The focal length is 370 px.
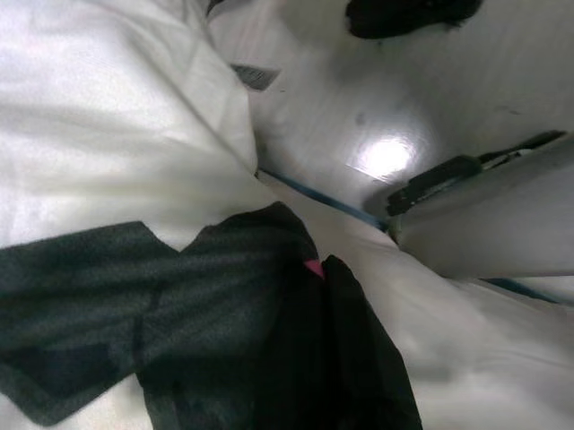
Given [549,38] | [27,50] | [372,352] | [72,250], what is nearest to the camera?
[372,352]

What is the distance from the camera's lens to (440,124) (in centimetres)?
56.2

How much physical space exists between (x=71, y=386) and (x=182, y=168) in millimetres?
66

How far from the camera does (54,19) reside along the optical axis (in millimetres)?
123

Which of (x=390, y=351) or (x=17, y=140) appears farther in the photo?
(x=17, y=140)

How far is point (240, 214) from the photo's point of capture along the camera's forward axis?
11.4cm

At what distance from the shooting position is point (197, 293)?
0.317 feet

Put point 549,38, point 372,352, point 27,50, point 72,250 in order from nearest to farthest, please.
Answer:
point 372,352 → point 72,250 → point 27,50 → point 549,38

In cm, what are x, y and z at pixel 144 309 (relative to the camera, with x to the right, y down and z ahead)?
(-3.7, 2.4, 9.3)

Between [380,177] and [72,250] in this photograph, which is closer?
[72,250]

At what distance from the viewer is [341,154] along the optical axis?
0.589 metres

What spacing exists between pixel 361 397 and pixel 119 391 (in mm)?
63

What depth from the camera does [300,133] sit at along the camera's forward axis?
0.593m

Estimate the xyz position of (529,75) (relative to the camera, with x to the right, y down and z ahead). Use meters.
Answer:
(0.350, -0.206, 0.537)

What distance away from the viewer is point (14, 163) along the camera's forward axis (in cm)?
10.5

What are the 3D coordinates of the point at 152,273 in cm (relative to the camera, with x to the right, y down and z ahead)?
(-3.6, 1.5, 9.6)

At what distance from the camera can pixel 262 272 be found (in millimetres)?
102

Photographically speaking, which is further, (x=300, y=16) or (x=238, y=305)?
(x=300, y=16)

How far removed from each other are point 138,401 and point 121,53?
0.358ft

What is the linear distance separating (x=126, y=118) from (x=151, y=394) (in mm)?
85

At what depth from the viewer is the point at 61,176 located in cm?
10.5

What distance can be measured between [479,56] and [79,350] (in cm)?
62.6

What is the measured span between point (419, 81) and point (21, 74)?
1.790ft
